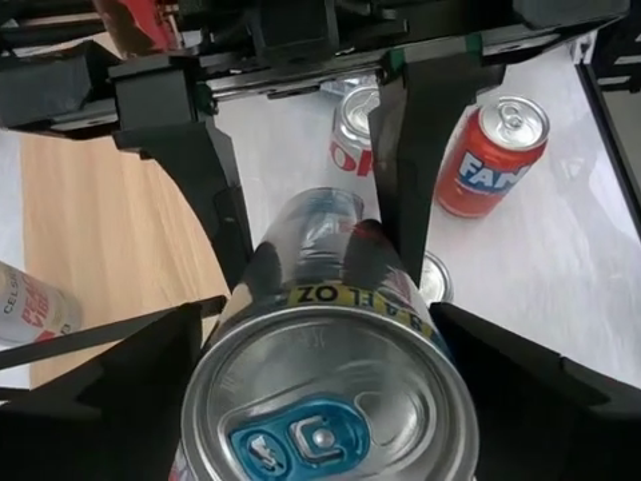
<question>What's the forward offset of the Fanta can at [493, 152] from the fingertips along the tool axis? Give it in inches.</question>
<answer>9.7 in</answer>
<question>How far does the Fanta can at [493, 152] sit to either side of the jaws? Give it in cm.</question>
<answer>Right 16.6 cm</answer>
